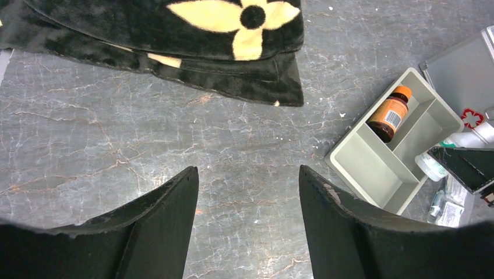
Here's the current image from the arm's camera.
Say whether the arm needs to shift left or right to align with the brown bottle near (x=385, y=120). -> Right
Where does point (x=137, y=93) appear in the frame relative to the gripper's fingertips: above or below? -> Above
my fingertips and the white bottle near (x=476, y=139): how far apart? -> 0.362 meters
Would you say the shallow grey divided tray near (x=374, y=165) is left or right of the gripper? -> Right
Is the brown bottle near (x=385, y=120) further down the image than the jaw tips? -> No
